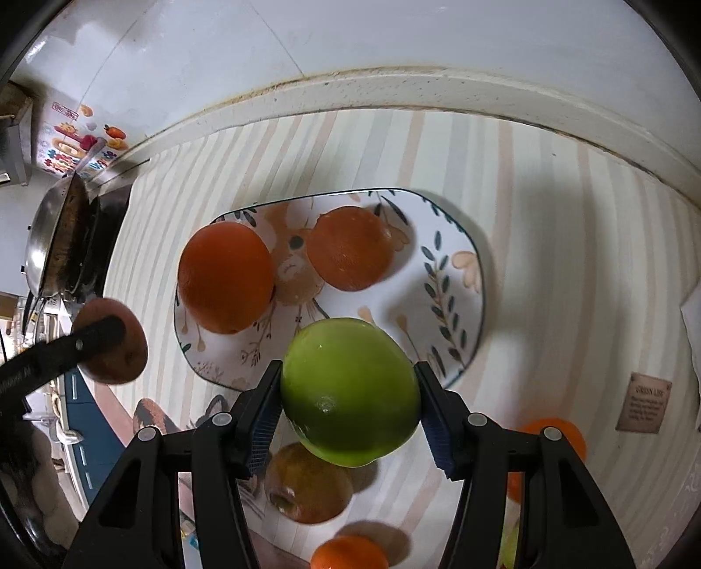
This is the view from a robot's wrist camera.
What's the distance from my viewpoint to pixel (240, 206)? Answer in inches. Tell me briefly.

Along the camera's viewing axis, pixel (240, 206) is 10.5 in out.

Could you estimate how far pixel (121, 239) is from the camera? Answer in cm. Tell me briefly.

The distance between the lens and pixel (121, 239) is 38.6 cm.

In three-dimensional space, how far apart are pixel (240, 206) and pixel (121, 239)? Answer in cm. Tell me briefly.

The real-world distance between pixel (240, 206) and pixel (121, 239) is approximately 35.4 cm.

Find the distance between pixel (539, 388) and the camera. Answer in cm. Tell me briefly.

Pixel (539, 388) sits 15.0 cm from the camera.

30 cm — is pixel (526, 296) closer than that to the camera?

Yes.

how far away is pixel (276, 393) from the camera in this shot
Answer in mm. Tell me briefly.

Along the camera's viewing axis, pixel (276, 393) is 94 mm out.

